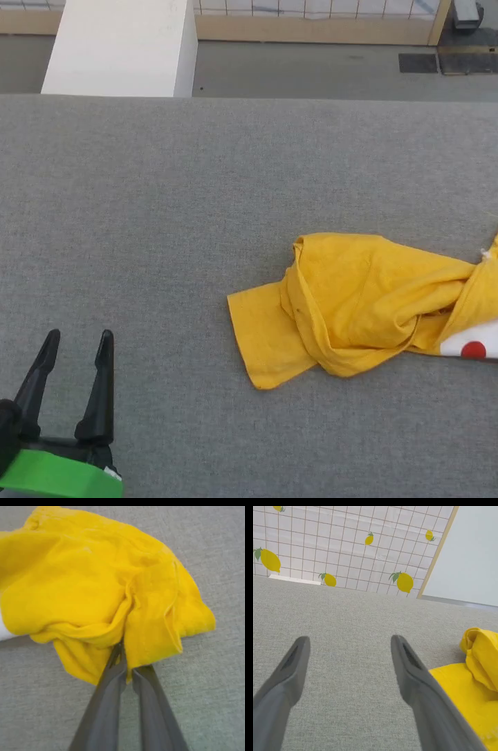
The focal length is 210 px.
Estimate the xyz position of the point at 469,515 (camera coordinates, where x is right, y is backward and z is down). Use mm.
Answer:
(422, -1004, -514)

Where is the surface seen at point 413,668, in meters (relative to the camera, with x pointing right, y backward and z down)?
(0.017, -0.099, 0.018)

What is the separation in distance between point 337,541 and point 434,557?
0.405 m

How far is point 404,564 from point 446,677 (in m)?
0.748

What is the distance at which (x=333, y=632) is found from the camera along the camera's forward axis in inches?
10.86

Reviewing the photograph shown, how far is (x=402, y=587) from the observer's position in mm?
972

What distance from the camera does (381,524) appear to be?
795 millimetres

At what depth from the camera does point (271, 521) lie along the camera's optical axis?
28.14 inches

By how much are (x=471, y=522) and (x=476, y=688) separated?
3.345 feet

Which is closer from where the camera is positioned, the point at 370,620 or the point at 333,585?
the point at 370,620

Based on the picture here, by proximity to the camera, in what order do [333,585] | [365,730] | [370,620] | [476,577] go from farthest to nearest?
[476,577]
[333,585]
[370,620]
[365,730]

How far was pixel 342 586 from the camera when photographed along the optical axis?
923 mm

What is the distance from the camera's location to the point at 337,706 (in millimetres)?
192

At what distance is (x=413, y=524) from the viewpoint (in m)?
0.817

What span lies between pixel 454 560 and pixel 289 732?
1156 mm

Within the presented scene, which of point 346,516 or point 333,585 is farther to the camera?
point 333,585

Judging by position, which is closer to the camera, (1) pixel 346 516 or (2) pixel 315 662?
(2) pixel 315 662

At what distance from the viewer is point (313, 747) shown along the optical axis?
159 millimetres

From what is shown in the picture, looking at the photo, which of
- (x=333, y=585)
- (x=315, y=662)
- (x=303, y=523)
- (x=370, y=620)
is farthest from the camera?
(x=333, y=585)

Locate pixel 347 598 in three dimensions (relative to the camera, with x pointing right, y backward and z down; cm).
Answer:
(-5.1, -37.3, -5.5)

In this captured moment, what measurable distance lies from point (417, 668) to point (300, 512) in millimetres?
815

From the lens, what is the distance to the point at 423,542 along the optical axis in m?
0.866

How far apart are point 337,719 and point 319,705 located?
2.1 cm
